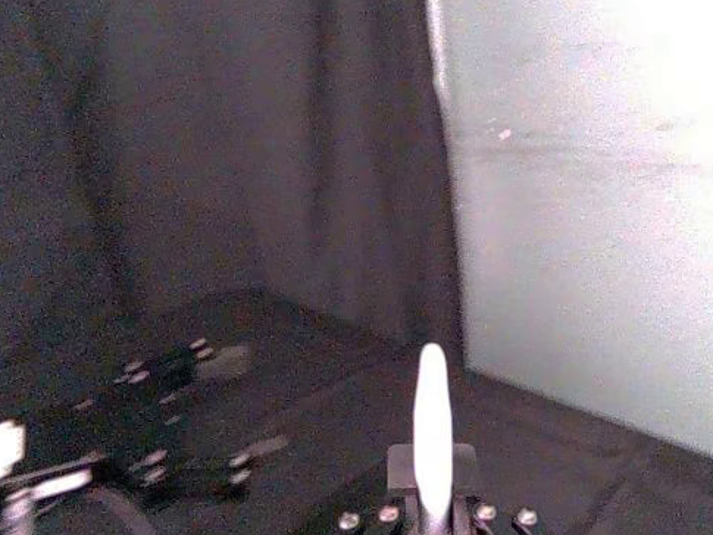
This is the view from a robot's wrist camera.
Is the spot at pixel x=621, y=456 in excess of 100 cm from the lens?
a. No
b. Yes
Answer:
a. No
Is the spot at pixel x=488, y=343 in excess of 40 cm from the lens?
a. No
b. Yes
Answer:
b. Yes
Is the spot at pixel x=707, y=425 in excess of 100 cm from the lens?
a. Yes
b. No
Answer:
b. No
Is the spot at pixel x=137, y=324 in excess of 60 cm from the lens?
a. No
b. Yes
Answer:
b. Yes
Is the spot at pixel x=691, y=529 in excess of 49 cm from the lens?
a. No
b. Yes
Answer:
a. No
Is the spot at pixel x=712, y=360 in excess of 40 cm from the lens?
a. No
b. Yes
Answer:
b. Yes
